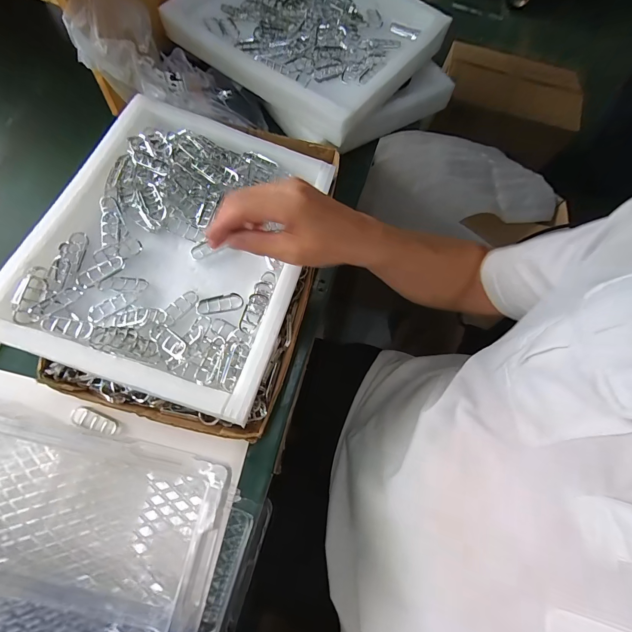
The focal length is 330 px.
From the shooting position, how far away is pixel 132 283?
14.09 inches

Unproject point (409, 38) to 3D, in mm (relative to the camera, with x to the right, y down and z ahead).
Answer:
(145, -434, 526)

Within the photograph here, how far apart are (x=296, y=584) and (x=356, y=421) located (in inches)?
8.25

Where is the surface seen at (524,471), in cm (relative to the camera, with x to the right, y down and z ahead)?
(16.5, 12.4, 27.2)

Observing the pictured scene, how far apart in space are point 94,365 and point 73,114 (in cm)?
66.8

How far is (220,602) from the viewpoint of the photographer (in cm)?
31.3

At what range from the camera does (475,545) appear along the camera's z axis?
286 mm

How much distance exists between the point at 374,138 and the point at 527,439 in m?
0.479

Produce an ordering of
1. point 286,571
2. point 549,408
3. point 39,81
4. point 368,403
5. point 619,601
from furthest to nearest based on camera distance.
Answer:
point 39,81
point 368,403
point 286,571
point 549,408
point 619,601

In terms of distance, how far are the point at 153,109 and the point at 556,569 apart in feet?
2.025

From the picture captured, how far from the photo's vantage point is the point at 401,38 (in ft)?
1.725

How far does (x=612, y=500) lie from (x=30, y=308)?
503 millimetres

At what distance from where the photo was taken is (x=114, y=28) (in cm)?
41.3

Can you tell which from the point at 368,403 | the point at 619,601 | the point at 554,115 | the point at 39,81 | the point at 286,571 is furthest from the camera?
the point at 554,115

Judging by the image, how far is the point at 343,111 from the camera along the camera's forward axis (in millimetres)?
442

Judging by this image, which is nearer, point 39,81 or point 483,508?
point 483,508

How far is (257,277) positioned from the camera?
1.269 ft

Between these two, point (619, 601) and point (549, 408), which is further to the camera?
point (549, 408)

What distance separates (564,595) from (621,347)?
169 millimetres

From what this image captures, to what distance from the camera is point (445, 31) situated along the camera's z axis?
0.510 m

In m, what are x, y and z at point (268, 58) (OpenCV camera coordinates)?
(-0.071, -0.379, 0.484)

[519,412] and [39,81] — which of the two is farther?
[39,81]

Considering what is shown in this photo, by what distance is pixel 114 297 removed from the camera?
13.61 inches
